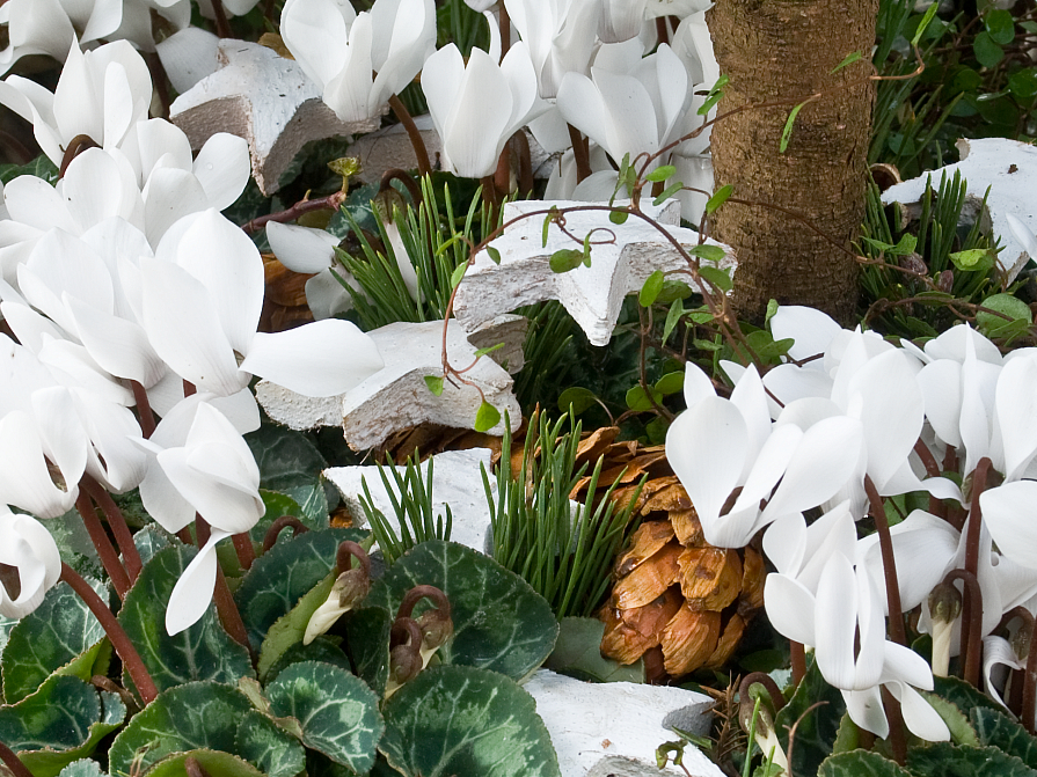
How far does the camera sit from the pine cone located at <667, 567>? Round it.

0.79 m

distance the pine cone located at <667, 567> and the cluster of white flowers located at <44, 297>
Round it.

0.17 m

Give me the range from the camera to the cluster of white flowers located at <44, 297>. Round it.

0.73 m

